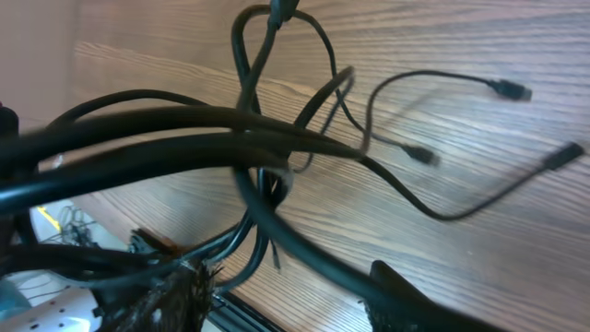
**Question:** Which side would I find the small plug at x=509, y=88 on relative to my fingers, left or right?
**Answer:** Right

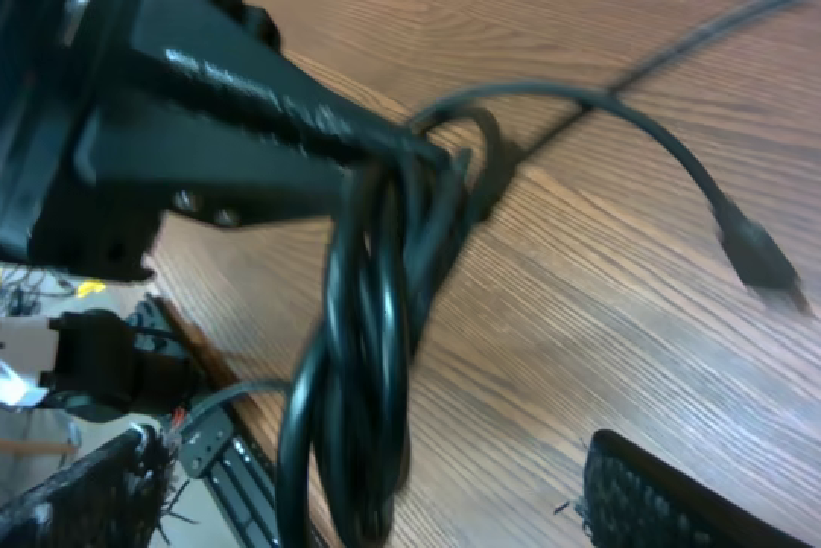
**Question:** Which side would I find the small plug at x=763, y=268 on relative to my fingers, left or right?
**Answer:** Right

